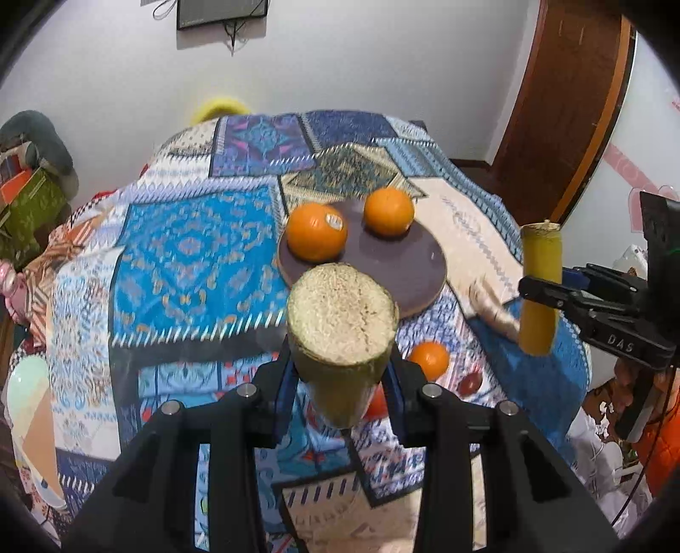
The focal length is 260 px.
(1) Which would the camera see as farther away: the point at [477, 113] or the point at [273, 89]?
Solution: the point at [477, 113]
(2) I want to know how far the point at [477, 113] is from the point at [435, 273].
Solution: 1956 mm
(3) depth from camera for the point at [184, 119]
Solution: 922 mm
